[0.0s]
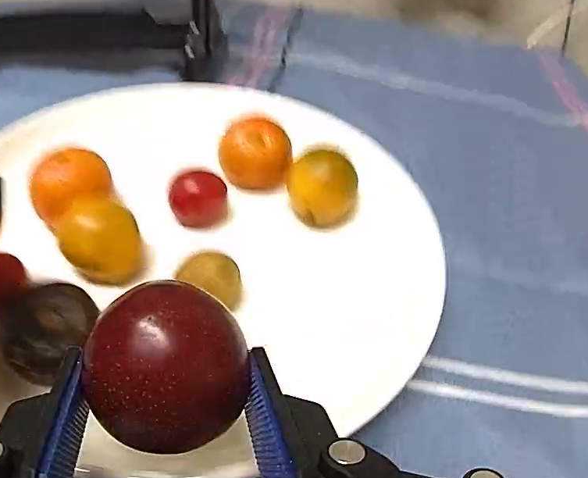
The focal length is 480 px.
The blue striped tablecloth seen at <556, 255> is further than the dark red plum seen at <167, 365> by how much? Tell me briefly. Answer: I'd say 7 inches.
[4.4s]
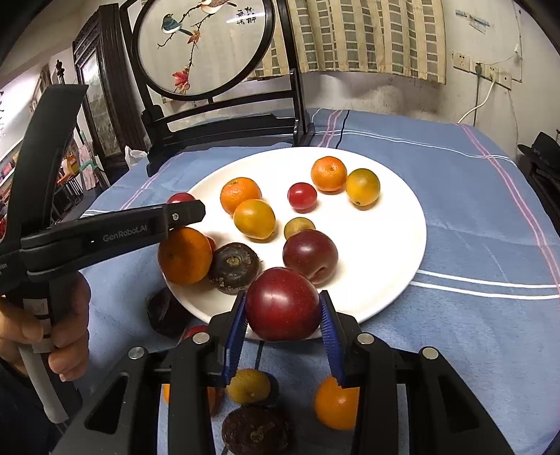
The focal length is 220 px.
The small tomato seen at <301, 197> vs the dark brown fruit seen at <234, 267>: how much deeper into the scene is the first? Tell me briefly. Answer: Estimated 2 inches.
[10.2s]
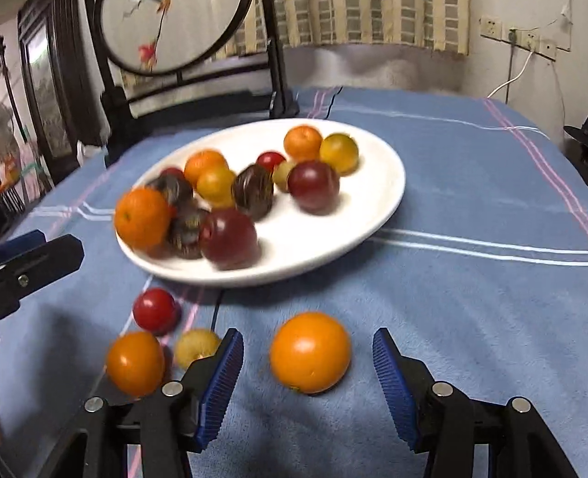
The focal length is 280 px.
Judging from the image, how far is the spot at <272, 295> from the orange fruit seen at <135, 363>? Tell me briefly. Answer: ~4 inches
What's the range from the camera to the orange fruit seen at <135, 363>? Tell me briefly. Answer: 5 inches from the camera.
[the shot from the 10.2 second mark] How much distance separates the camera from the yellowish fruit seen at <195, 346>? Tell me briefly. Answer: 5 inches.
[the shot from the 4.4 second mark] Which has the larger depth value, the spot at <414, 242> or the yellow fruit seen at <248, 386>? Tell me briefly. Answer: The spot at <414, 242> sits farther back.
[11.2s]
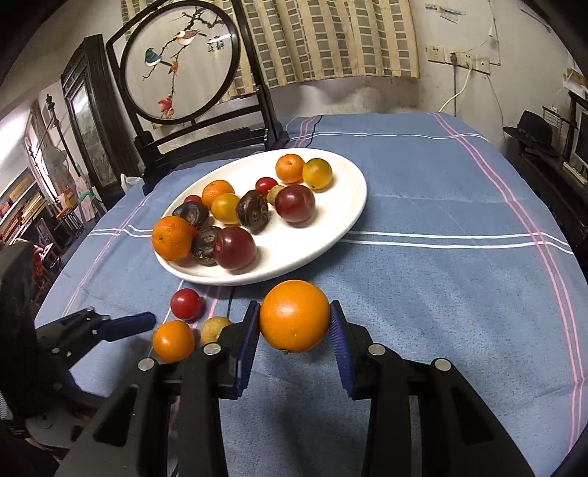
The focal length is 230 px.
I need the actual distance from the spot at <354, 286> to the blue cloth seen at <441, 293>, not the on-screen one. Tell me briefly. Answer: That's roughly 3 inches.
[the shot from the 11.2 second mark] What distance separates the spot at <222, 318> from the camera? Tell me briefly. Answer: About 6 inches.
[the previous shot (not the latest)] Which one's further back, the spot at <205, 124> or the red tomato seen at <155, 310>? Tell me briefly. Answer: The spot at <205, 124>, I'd say.
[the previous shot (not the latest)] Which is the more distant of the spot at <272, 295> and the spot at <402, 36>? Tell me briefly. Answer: The farther one is the spot at <402, 36>.
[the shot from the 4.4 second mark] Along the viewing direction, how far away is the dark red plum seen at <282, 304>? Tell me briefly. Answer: 4 inches or so.
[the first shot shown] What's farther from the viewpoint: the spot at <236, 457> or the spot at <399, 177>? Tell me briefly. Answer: I'd go with the spot at <399, 177>.
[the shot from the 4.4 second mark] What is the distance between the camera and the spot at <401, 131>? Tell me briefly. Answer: The spot at <401, 131> sits about 15 inches away.
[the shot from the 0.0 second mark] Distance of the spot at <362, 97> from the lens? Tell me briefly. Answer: About 16 inches.
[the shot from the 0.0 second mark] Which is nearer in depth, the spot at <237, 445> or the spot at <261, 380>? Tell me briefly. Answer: It looks like the spot at <261, 380> is nearer.
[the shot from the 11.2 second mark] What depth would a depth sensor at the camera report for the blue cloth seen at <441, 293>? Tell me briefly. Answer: Close to 6 inches.
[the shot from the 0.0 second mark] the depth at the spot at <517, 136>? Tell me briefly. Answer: Around 15 inches.
